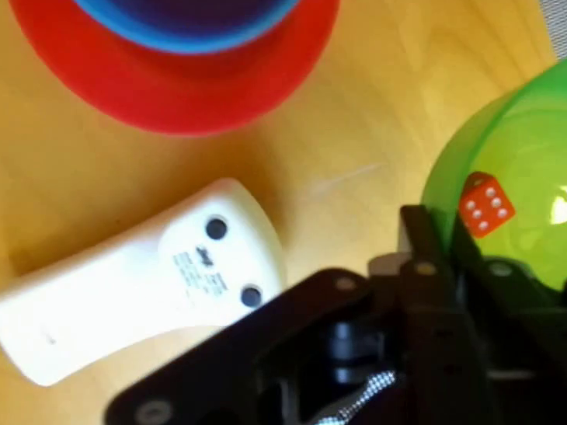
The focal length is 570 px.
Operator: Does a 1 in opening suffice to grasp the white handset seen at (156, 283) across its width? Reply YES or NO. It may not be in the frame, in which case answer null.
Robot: NO
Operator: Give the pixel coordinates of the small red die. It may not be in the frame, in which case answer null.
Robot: (485, 204)
